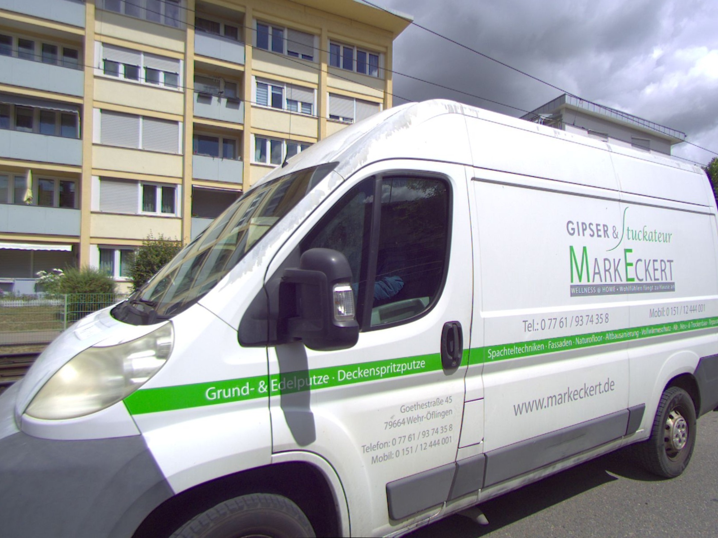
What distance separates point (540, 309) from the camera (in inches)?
99.5

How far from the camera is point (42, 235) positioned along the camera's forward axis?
16.5m

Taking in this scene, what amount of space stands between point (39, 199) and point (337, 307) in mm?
20283

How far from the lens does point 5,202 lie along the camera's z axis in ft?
52.2

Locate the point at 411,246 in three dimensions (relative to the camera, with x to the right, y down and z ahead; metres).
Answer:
(0.26, -0.10, 2.17)

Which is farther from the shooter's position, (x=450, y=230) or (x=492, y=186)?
(x=492, y=186)

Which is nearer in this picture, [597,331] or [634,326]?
[597,331]

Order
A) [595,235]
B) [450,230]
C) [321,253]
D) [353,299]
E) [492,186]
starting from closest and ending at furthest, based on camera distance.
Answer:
[353,299]
[450,230]
[492,186]
[595,235]
[321,253]

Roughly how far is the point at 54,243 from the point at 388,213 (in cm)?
1719

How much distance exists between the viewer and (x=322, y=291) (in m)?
2.38

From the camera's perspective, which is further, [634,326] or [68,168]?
[68,168]

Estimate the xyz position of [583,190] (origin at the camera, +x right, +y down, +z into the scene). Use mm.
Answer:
(1447, -487, 2875)

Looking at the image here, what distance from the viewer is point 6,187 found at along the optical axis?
16.9 m

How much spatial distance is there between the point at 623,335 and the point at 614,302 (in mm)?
229

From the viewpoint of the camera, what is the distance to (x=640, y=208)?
326cm

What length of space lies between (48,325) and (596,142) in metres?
13.7

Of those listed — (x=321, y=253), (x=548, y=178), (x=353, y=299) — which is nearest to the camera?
(x=353, y=299)

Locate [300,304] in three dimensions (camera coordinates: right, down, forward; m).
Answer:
(-0.33, 0.19, 2.50)

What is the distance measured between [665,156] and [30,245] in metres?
20.3

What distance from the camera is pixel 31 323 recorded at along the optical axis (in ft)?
39.6

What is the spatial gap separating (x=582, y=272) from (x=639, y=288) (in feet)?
2.23

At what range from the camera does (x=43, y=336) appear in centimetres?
1014

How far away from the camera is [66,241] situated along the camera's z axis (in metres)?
16.7
